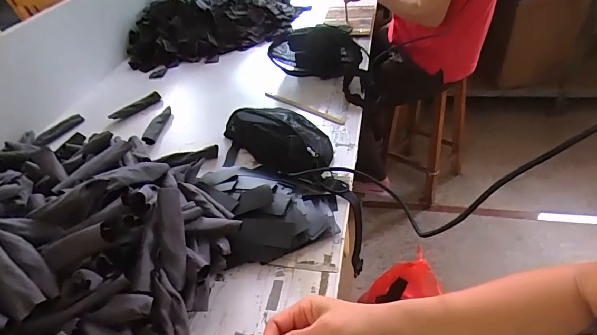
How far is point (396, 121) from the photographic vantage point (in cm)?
169.0

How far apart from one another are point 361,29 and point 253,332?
3.656ft

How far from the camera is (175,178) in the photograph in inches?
27.78

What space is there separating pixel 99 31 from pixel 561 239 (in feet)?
5.89

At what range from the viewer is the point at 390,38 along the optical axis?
1.43 m

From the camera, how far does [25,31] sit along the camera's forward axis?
1070 millimetres

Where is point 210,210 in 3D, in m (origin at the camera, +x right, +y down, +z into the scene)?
(-0.152, 0.074, 0.635)

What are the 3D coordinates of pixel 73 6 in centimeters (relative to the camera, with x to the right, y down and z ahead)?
(-62.9, -45.1, 102.2)

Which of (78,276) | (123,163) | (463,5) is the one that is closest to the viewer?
(78,276)

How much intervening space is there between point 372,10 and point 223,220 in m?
1.14

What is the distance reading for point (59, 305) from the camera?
46.1cm

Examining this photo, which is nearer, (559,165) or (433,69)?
(433,69)

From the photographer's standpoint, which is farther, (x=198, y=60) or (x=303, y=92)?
(x=198, y=60)

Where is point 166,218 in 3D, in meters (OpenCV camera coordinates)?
(-0.199, 0.078, 0.555)

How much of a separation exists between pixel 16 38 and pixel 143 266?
0.98 metres

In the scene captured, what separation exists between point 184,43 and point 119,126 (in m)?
0.41

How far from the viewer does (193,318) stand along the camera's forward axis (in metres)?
0.56

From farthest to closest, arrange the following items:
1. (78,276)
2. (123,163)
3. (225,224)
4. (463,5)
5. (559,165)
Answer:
(559,165), (463,5), (123,163), (225,224), (78,276)

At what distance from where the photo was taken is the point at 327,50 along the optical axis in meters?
1.06

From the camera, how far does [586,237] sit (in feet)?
4.71

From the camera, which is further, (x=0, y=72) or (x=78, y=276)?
(x=0, y=72)

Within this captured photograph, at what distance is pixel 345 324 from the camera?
35.2 cm

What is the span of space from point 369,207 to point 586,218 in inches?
33.88
